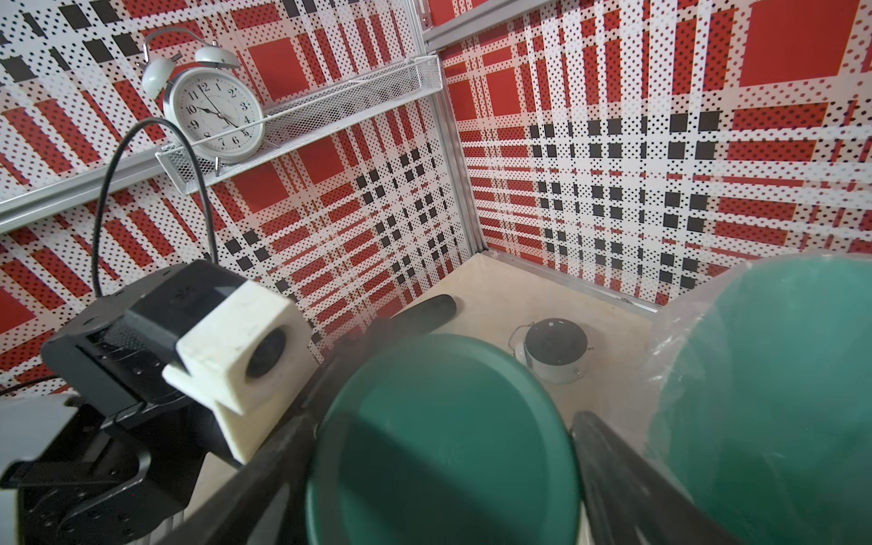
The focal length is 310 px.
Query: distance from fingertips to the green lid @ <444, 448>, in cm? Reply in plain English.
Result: The Euclidean distance from the gripper fingertips to the green lid @ <444, 448> is 0.8 cm.
